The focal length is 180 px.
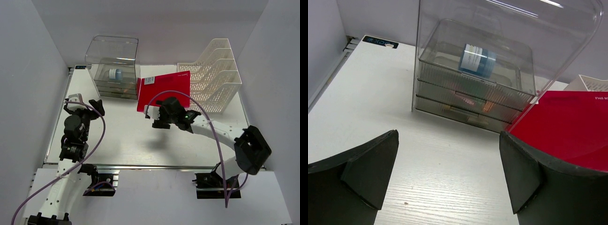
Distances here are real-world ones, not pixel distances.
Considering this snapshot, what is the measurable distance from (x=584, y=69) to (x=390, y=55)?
68.8cm

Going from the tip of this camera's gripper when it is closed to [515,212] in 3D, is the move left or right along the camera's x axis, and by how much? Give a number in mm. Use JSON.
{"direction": "right", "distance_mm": 42}

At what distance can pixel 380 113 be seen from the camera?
44.6 centimetres

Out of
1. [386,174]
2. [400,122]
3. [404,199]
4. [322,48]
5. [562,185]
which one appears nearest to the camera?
[562,185]

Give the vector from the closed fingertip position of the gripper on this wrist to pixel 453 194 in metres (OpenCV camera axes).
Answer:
(0.004, 0.145, 0.220)

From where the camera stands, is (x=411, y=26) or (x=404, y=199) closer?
(x=404, y=199)

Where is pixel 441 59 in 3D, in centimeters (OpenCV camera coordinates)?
(-2.8, -11.8, 39.8)

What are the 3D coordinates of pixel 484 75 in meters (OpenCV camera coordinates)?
(0.066, -0.083, 0.396)

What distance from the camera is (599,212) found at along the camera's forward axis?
1.98 inches

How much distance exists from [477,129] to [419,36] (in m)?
0.267

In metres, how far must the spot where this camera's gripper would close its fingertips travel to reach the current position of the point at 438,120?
0.323

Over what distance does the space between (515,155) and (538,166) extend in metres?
0.029

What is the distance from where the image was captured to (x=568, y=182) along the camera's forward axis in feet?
0.189

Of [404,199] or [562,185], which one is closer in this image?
[562,185]

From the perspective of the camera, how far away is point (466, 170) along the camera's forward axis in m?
0.406

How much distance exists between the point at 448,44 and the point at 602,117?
44.0 cm

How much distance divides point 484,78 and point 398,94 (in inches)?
9.66

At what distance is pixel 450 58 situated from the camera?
1.347 feet

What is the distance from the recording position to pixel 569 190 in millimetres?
57

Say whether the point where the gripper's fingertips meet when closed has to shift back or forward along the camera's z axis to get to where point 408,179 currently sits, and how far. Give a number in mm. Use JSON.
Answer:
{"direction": "forward", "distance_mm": 218}

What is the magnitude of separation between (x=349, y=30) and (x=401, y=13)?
19.7 centimetres

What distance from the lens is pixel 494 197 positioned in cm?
38.4

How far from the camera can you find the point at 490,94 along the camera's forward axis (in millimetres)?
389

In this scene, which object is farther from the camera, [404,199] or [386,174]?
[404,199]

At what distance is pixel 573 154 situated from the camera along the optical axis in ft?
1.412

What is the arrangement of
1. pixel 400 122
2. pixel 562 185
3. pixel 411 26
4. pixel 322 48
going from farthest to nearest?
pixel 411 26
pixel 322 48
pixel 400 122
pixel 562 185

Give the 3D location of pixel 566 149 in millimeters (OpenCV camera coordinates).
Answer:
(271, 85, 441)
